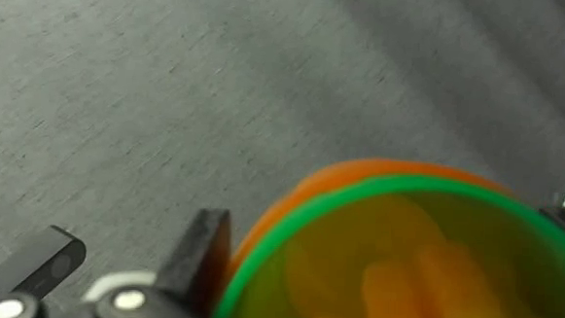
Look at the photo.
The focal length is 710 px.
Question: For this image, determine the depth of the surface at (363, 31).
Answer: About 153.1 centimetres.

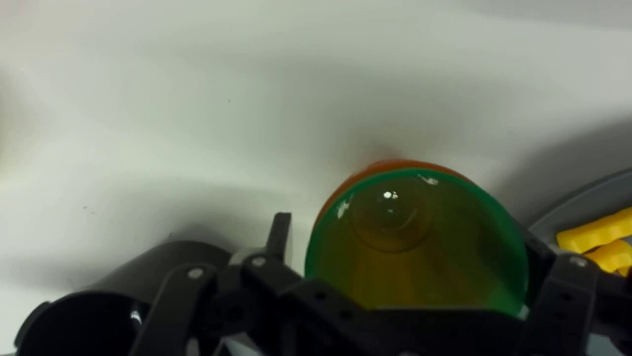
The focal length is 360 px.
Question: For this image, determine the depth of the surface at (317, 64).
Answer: About 20.6 centimetres.

